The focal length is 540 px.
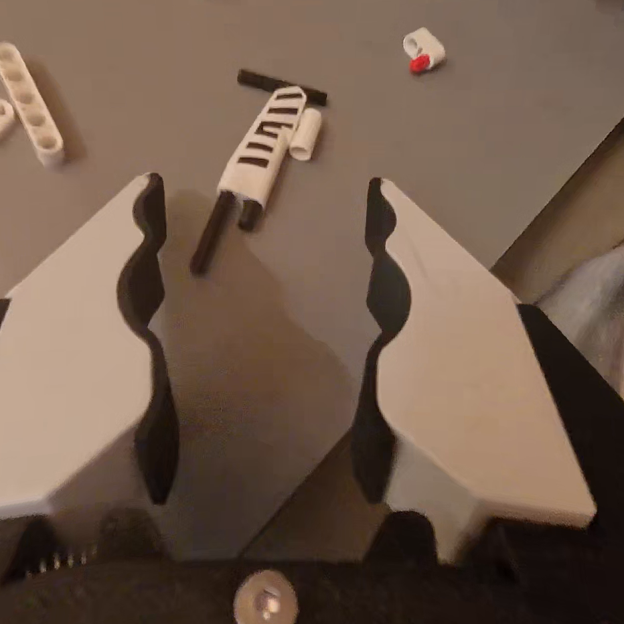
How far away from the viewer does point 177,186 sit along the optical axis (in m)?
0.157

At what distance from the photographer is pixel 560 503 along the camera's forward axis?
69 millimetres

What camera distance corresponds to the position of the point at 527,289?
0.657 ft

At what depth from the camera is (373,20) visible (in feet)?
0.656

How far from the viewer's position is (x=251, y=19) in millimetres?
183

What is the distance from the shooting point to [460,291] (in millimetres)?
97

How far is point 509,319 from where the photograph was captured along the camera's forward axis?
0.092 metres
